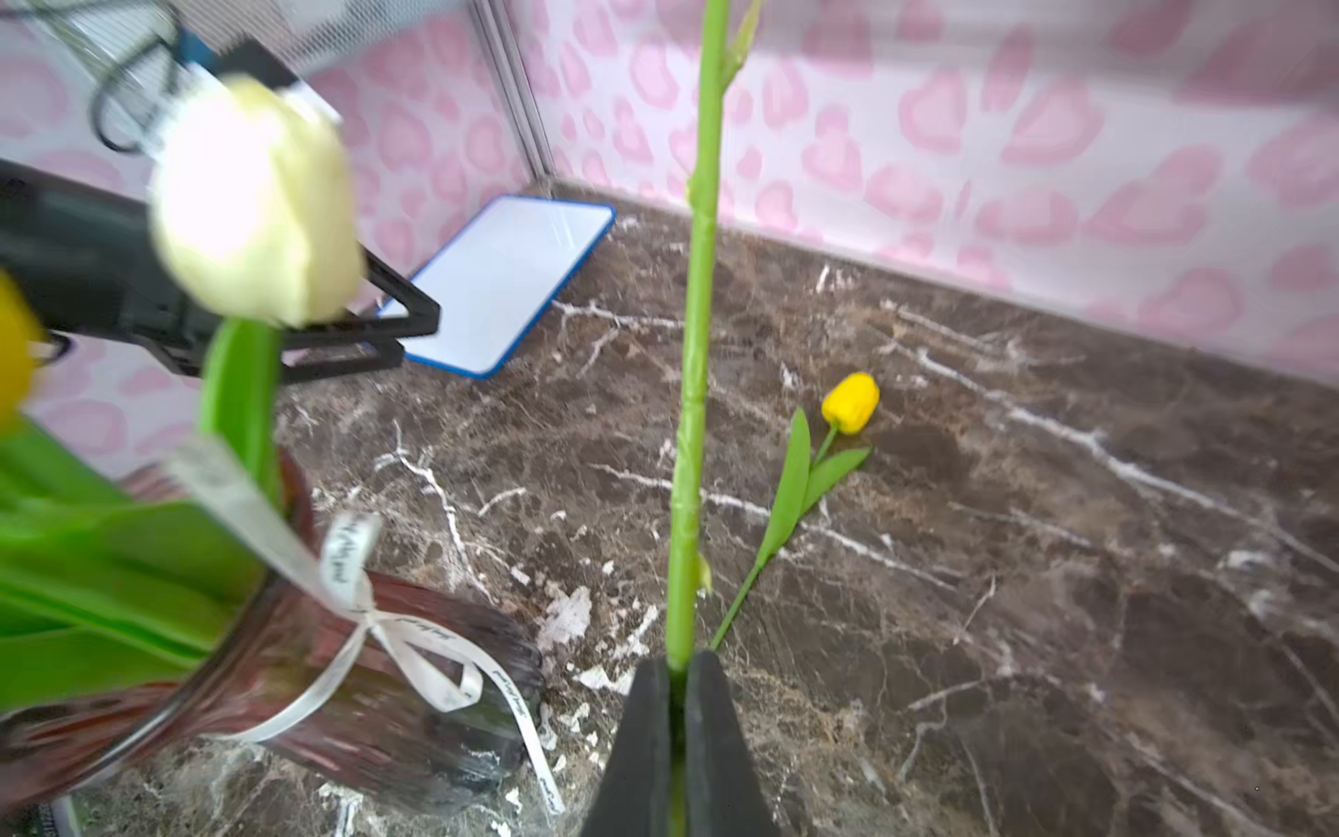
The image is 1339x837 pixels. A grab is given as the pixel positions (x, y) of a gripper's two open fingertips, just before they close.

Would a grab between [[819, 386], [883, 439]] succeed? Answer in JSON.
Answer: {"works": true}

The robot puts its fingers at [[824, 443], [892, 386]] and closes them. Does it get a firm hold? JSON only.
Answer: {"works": true}

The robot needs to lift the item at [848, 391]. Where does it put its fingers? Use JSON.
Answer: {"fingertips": [[826, 390], [881, 428]]}

